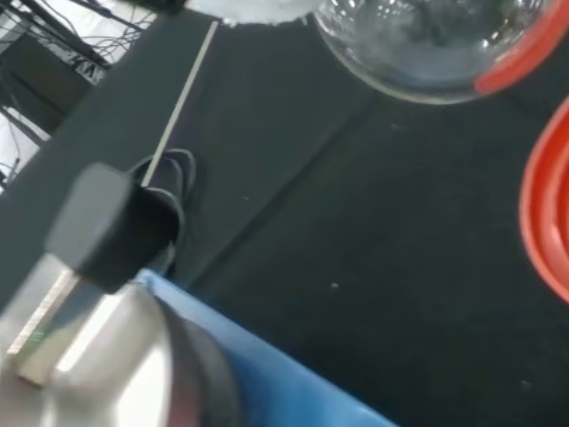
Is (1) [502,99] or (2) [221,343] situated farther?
(1) [502,99]

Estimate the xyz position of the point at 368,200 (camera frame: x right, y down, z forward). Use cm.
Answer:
(3.5, -0.6, 36.0)

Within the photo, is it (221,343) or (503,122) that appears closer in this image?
(221,343)

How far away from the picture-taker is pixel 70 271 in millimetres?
230

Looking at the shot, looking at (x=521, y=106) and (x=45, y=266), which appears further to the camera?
(x=521, y=106)

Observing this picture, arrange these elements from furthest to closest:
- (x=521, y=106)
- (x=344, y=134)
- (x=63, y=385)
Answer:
(x=344, y=134) → (x=521, y=106) → (x=63, y=385)

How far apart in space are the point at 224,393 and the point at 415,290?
0.338 ft

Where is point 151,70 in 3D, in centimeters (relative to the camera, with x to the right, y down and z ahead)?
(-9.8, -10.5, 62.8)

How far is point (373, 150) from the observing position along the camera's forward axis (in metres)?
0.380

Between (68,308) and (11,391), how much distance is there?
0.084 ft

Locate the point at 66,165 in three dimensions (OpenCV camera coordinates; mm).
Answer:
(-160, -36, 628)

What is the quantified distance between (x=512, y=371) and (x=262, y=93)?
262mm

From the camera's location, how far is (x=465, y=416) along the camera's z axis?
10.46 inches

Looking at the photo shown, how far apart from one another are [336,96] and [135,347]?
22.6cm

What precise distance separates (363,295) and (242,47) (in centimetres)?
25.9

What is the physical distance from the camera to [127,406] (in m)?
0.227

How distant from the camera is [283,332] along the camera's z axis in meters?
0.348

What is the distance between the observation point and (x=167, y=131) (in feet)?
1.772

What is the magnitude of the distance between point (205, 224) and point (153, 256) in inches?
7.89

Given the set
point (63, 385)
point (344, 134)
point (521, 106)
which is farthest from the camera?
point (344, 134)

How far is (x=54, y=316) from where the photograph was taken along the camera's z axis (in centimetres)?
23.3

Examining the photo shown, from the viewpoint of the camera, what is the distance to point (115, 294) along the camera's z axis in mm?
241

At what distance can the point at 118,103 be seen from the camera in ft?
2.079
